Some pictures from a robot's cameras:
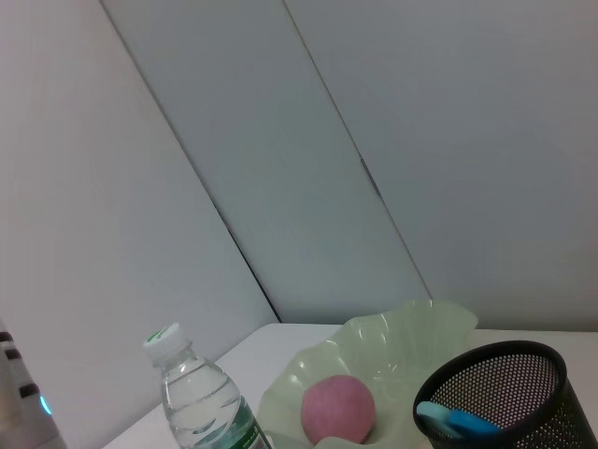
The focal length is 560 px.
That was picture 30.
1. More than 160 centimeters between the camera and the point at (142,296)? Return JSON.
{"answer": false}
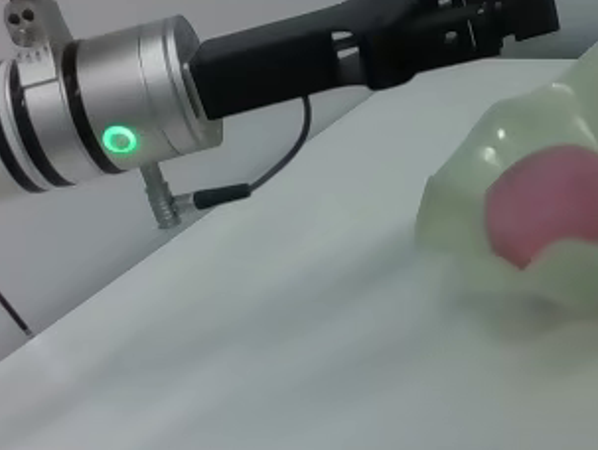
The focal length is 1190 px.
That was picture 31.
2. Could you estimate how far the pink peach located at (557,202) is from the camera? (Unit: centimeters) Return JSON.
{"answer_cm": 51.1}
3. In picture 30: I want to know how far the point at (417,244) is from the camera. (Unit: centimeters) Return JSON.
{"answer_cm": 61.3}
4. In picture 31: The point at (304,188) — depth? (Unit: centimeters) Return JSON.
{"answer_cm": 85.7}
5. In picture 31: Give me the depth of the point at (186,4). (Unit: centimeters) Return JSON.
{"answer_cm": 90.4}
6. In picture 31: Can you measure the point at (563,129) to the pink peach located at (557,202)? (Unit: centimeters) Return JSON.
{"answer_cm": 12.0}
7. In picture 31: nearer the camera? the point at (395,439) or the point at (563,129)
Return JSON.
{"answer": "point at (395,439)"}
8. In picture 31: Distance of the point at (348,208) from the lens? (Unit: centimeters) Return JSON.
{"answer_cm": 78.2}
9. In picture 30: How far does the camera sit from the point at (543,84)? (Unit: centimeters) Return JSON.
{"answer_cm": 42.1}
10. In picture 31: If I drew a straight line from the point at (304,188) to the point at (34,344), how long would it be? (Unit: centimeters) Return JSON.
{"answer_cm": 21.9}
